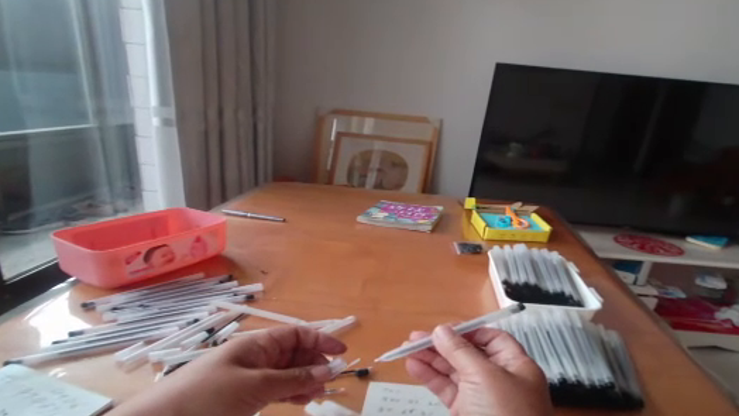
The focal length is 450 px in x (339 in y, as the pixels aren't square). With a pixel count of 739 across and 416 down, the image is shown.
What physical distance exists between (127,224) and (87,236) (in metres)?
0.058

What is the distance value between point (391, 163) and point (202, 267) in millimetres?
1242

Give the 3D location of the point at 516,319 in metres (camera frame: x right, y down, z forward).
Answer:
(0.180, 0.180, 0.529)

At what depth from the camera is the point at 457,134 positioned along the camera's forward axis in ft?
5.655

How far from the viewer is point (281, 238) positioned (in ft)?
2.842

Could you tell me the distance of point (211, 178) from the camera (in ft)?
4.464

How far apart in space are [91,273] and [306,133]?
133.7 cm

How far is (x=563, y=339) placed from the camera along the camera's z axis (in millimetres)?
473

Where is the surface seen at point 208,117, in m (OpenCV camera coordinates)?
(-0.428, -0.325, 1.280)

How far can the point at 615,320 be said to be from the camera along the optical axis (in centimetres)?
57.5

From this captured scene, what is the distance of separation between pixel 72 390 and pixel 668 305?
92.06 inches

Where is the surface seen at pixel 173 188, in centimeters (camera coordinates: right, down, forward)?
(-54.4, -7.2, 134.4)

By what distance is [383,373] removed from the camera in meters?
0.461

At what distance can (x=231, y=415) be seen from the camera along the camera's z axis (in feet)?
0.976

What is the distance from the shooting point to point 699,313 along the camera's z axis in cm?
188.3

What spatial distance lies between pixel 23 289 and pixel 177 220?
1.860 feet

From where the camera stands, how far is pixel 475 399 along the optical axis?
280 mm
